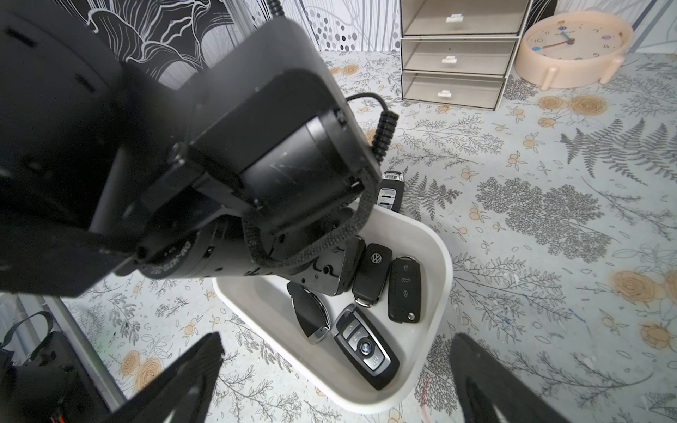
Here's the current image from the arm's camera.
Q1. Left of the end effector or right of it, where's the black BMW fob seen at (365, 351)?
A) left
B) right
A1. B)

Q2. wrist camera vertical offset from the gripper axis to the black BMW fob seen at (365, 351)
A) down by 13.3 cm
B) up by 13.3 cm
A2. A)

Q3. Estimate the distance from the camera to the black BMW fob seen at (365, 351).
A) 23.5 cm
B) 16.7 cm
C) 11.9 cm
D) 8.4 cm
A3. A)

